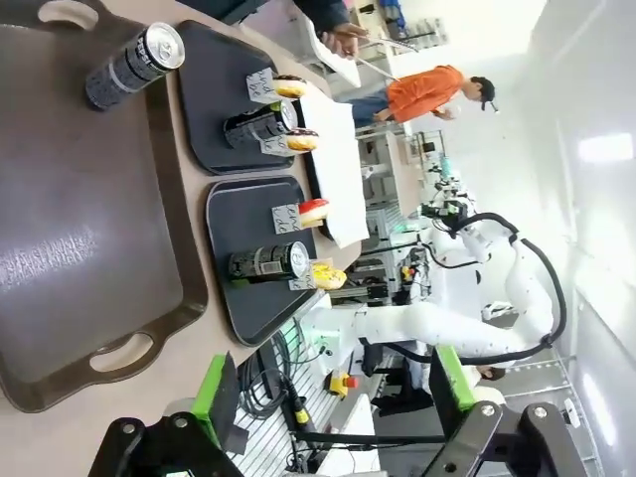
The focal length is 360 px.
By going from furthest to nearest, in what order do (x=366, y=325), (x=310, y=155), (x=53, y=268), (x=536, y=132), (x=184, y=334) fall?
(x=536, y=132) > (x=366, y=325) > (x=310, y=155) > (x=184, y=334) > (x=53, y=268)

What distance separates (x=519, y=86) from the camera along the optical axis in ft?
13.253

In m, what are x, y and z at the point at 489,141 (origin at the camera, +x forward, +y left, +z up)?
(4.353, -2.227, 1.561)

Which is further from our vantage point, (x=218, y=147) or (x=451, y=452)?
(x=218, y=147)

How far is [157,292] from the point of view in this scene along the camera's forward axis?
38.8cm

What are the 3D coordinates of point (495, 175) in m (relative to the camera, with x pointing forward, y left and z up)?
(4.402, -2.302, 1.100)

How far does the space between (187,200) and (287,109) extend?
20.5 cm

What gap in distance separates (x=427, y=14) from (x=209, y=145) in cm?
530.4

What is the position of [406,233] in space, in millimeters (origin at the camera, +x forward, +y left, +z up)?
(2829, -658, 191)

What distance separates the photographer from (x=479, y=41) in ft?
13.498

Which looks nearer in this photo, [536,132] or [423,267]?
[423,267]

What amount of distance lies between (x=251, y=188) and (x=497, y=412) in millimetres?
575

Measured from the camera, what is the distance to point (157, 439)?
0.275 ft

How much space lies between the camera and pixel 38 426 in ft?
0.712

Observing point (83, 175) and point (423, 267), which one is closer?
point (83, 175)

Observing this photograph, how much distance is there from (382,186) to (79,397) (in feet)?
9.312

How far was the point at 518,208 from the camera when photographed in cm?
431.7

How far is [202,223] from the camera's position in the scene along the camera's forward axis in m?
0.480

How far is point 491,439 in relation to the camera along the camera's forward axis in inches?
3.10

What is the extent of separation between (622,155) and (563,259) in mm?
1969

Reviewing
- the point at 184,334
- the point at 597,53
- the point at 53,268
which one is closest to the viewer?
the point at 53,268

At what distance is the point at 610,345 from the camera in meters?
2.842

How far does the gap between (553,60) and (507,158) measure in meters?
1.511
